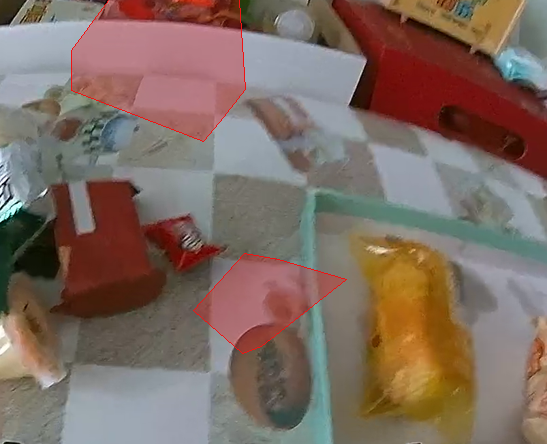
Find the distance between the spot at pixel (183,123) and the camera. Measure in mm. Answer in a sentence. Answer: The range from the camera to the spot at pixel (183,123) is 296 millimetres.
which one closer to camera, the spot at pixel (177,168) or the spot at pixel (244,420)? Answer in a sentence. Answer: Comparing the spot at pixel (177,168) with the spot at pixel (244,420), the nearer to the camera is the spot at pixel (244,420).
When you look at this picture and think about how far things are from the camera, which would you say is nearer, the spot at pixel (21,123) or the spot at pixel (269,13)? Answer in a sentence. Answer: Of the spot at pixel (21,123) and the spot at pixel (269,13), the shallower in depth is the spot at pixel (21,123).
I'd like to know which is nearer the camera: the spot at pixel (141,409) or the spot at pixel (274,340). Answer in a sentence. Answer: Looking at the spot at pixel (141,409) and the spot at pixel (274,340), what sits nearer the lens is the spot at pixel (141,409).
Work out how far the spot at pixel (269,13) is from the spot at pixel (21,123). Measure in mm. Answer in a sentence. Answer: The Euclidean distance from the spot at pixel (269,13) to the spot at pixel (21,123) measures 352 millimetres.
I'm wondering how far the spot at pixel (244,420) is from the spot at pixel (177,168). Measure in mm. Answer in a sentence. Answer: The 3D distance between the spot at pixel (177,168) and the spot at pixel (244,420) comes to 162 millimetres.
